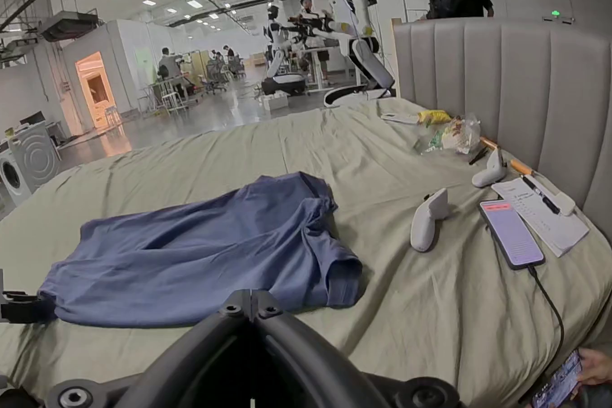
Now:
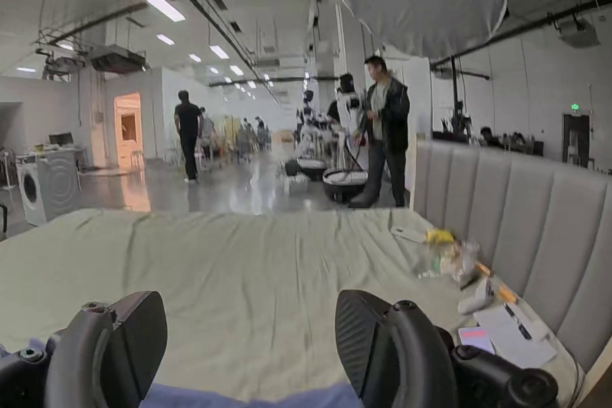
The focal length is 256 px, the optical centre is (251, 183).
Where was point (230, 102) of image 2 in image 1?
[195, 38]
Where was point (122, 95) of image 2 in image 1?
[83, 58]
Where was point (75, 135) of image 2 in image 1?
[45, 112]
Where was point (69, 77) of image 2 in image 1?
[25, 59]
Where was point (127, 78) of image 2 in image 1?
[83, 40]
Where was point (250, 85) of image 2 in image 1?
[212, 17]
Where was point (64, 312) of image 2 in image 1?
[48, 270]
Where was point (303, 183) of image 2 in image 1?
[283, 98]
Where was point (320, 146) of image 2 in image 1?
[294, 62]
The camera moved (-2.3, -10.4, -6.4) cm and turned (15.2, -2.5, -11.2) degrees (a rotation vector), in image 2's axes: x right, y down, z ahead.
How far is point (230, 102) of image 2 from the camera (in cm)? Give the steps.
Same point in image 1: (195, 38)
Lens distortion: too large to triangulate
Depth ≈ 759.0 cm
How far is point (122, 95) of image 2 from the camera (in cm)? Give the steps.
Same point in image 1: (83, 58)
Lens distortion: too large to triangulate
Depth ≈ 707.8 cm
